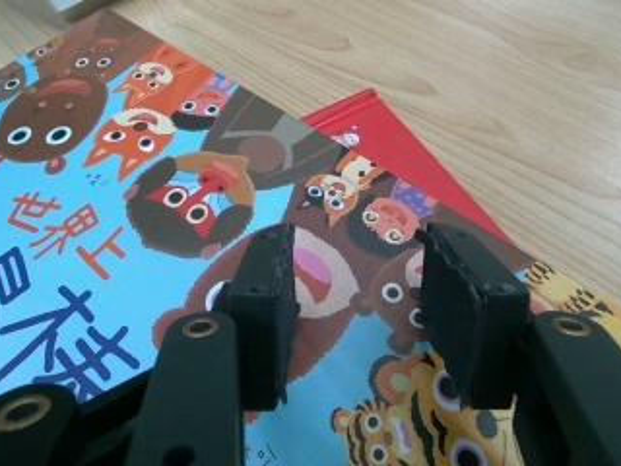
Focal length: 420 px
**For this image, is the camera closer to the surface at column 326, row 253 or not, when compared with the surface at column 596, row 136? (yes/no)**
Yes.

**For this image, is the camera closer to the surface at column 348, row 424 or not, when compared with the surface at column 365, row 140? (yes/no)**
Yes.

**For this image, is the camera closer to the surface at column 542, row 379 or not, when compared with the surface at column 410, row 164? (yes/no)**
Yes.

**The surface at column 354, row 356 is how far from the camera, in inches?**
~4.2 in.

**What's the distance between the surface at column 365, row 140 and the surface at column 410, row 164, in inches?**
~0.8 in.

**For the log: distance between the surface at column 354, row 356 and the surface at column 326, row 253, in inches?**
~1.2 in.

